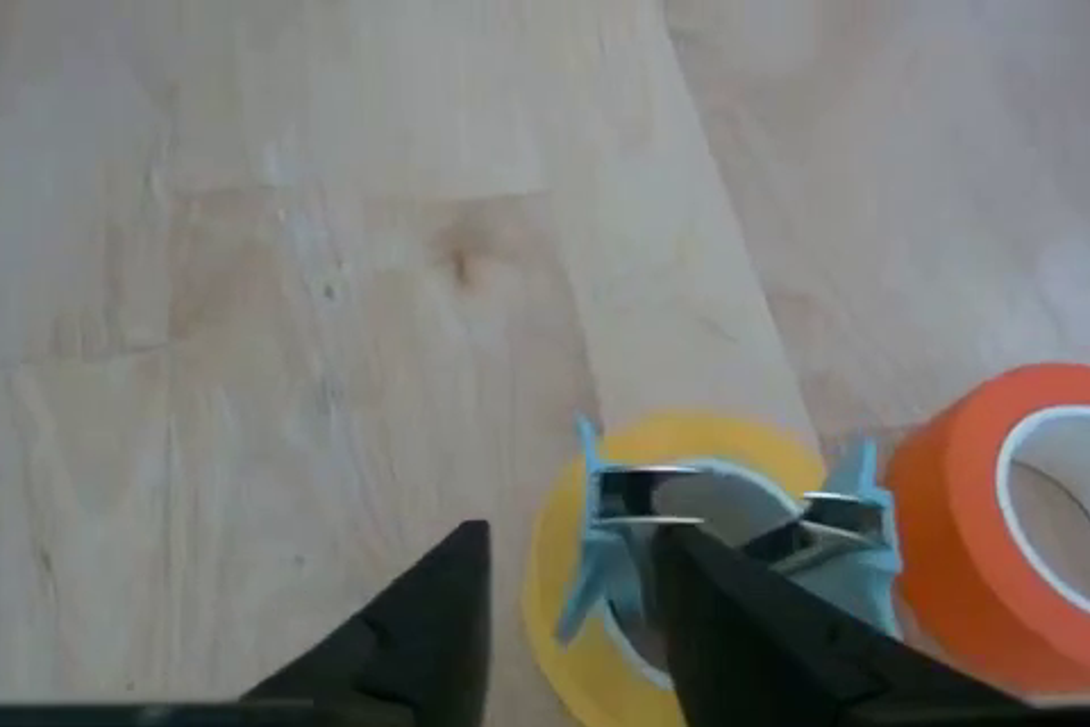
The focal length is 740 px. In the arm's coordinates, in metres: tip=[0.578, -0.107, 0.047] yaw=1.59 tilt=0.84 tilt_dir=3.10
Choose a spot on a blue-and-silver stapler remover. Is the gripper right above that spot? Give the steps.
Blue-and-silver stapler remover: at (632, 491)
Spot straight below the gripper: (545, 599)
Gap right in the image ≈ 0.012 m
Gap up in the image ≈ 0.012 m
Image right, in the arm's axes = (cos(yaw), sin(yaw)) = (cos(1.59), sin(1.59)) = (-0.019, 1.000)
Image up, in the arm's axes = (-sin(yaw), cos(yaw)) = (-1.000, -0.019)
Move = gap right · image right + gap up · image up = 0.012 · (-0.019, 1.000) + 0.012 · (-1.000, -0.019) = (-0.012, 0.012) m
Target = tip + move = (0.578, -0.107) + (-0.012, 0.012) = (0.566, -0.095) m
Distance to move = √((-0.012)² + 0.012²) = 0.017 m
Lined up (within 0.02 m)? 0.017 < 0.02, so yes
